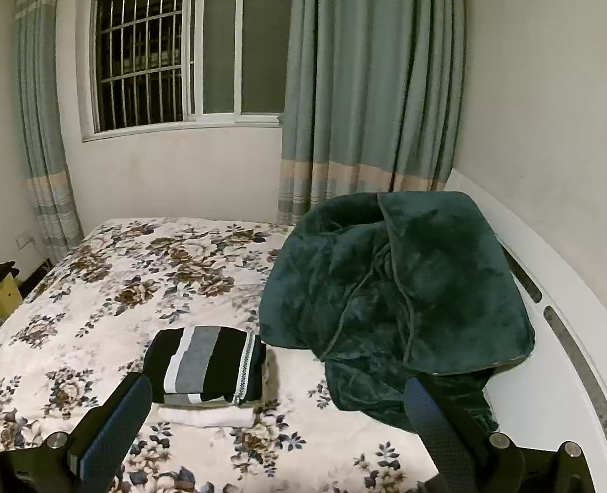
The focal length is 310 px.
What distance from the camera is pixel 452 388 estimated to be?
2.659 feet

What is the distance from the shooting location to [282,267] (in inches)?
41.78

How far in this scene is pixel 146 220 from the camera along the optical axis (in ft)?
5.509

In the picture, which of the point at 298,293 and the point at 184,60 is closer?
the point at 298,293

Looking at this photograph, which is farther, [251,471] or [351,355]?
[351,355]

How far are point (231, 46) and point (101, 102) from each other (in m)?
0.972

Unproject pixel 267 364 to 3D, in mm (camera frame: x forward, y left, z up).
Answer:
(931, 114, -377)

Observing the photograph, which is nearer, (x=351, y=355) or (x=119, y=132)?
(x=351, y=355)

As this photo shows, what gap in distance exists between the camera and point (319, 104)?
1.543 meters

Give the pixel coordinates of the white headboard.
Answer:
(586,377)

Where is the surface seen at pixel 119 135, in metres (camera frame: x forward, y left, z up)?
(1.627, 1.142, 0.759)

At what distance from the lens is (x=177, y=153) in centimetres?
168.7

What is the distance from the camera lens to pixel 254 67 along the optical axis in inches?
64.72

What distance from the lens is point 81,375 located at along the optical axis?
0.752 m

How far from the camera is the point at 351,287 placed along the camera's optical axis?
981 millimetres

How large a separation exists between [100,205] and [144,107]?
76.3 centimetres

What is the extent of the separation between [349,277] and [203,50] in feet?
5.446

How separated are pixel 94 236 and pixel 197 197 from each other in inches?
26.91
